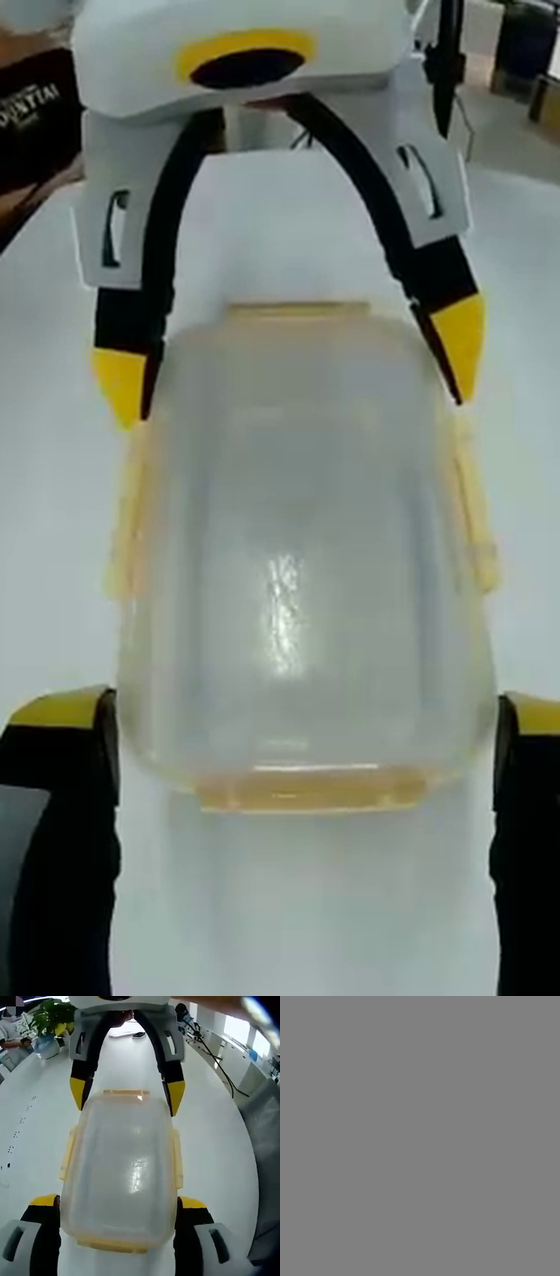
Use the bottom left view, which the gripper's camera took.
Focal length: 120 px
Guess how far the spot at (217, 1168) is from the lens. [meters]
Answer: 0.186
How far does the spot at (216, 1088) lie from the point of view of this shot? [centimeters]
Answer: 30.9
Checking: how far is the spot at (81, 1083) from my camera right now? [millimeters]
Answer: 118
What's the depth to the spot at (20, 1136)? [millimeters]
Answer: 187
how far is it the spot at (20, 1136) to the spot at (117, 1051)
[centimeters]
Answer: 42.4
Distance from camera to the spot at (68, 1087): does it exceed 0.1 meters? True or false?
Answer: True
